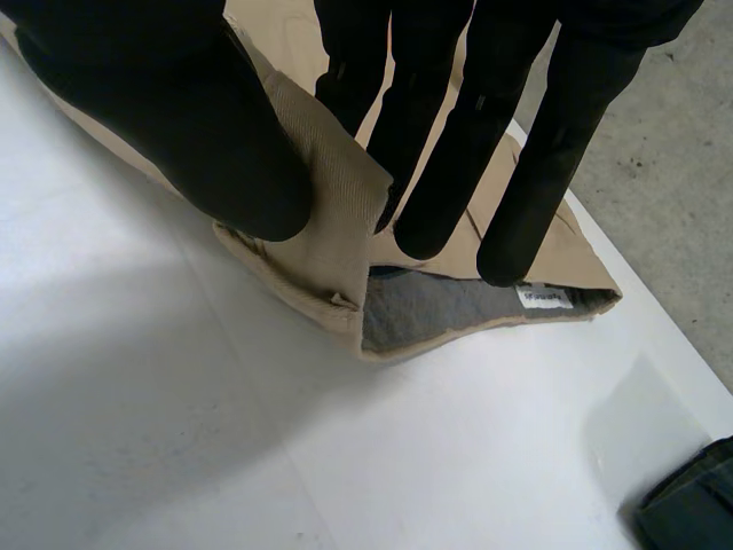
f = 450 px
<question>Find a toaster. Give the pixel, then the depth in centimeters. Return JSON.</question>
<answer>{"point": null, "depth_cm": null}</answer>
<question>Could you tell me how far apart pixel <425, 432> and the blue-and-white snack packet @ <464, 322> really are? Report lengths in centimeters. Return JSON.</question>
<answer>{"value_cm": null}</answer>
<question>Tell me how much more distant pixel <585, 454> is than pixel <150, 283>. Report lengths in centimeters. Return JSON.</question>
<answer>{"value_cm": 10.2}</answer>
<question>how much behind pixel <190, 421> is pixel <397, 378>
Report lengths in centimeters. Return JSON.</question>
<answer>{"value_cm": 6.4}</answer>
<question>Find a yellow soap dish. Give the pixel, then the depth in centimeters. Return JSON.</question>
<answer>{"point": null, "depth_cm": null}</answer>
